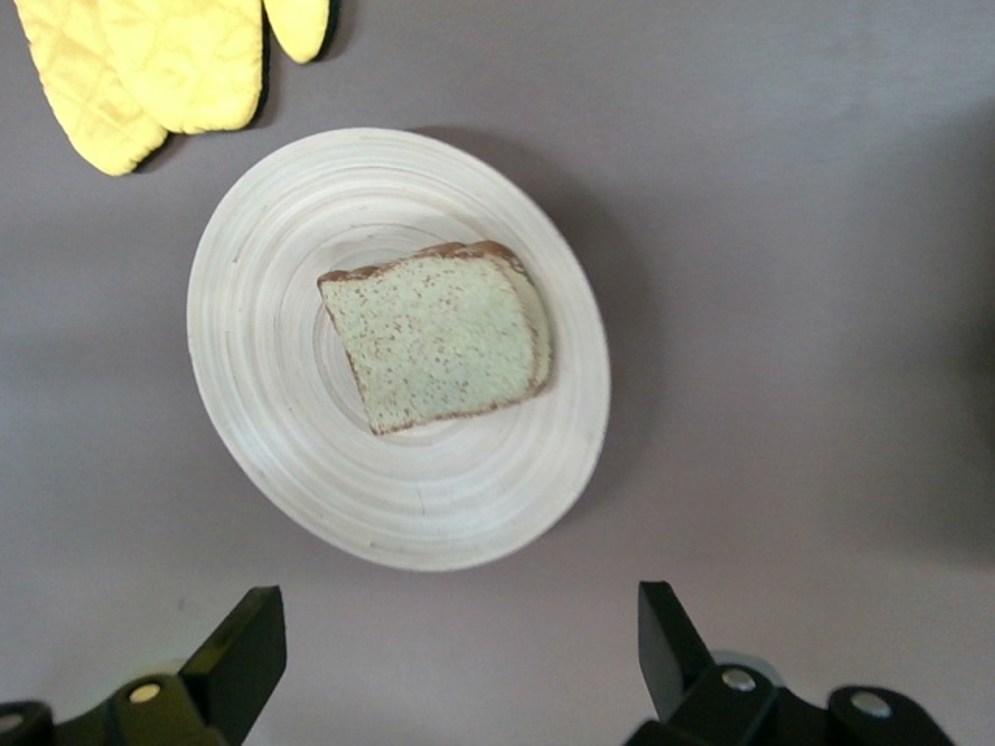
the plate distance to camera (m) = 0.440
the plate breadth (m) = 0.295
